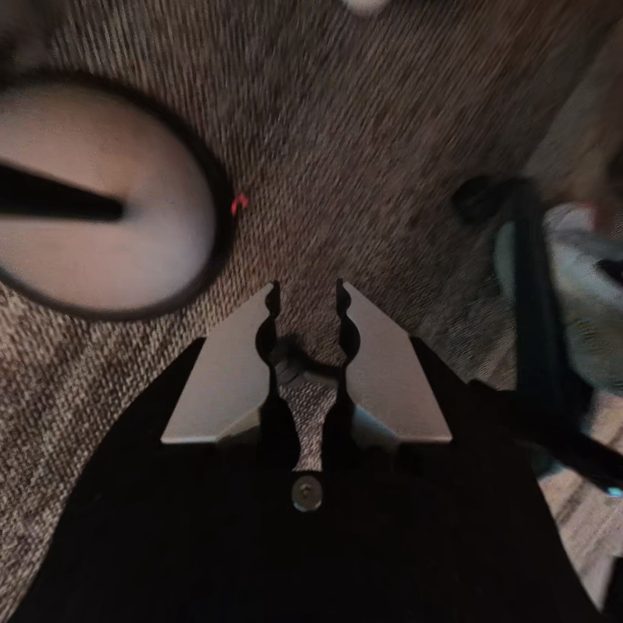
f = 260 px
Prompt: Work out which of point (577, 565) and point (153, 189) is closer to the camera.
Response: Point (153, 189).

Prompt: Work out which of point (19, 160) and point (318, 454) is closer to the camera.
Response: Point (19, 160).

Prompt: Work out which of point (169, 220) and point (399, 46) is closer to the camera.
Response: Point (169, 220).

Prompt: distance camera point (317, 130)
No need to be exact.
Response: ~33 cm.

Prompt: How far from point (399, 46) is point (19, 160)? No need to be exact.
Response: ~44 cm.

